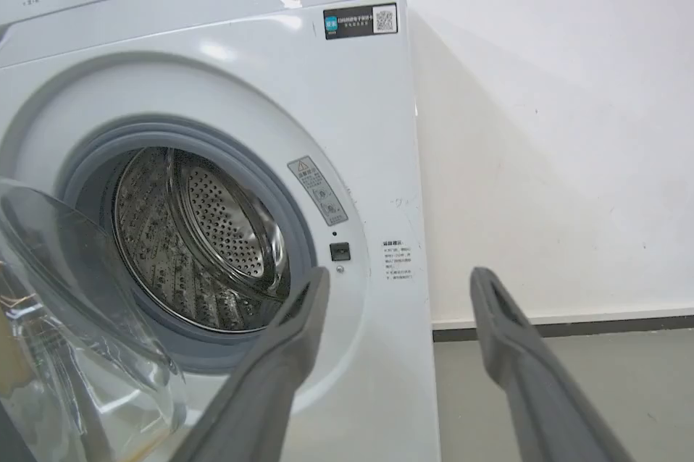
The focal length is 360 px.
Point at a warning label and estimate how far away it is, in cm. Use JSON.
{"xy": [318, 190], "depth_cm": 39.7}
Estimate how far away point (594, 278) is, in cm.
93.0
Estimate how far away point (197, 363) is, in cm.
50.6
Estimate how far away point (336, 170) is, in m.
0.37
